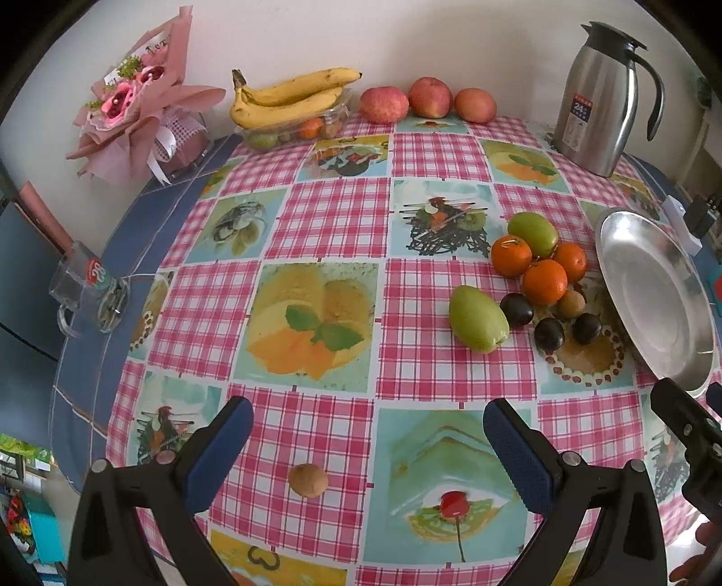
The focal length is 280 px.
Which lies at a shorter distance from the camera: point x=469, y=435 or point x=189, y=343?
Point x=469, y=435, it seems.
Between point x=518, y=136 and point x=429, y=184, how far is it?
roughly 240 mm
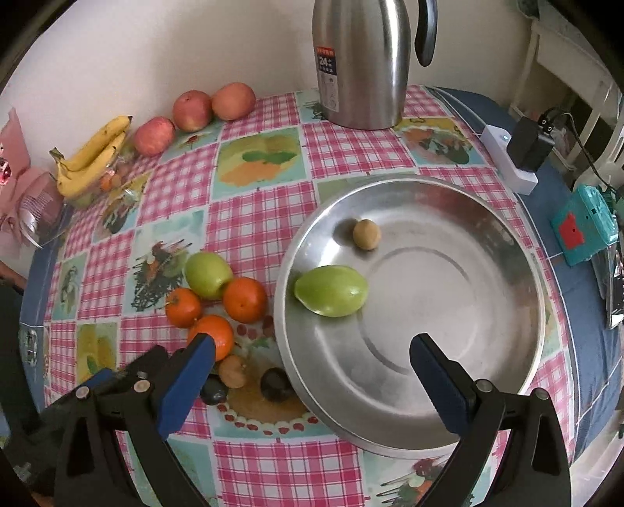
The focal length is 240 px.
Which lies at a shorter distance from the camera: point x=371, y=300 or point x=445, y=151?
Point x=371, y=300, it seems.
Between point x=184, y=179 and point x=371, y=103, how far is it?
roughly 271 mm
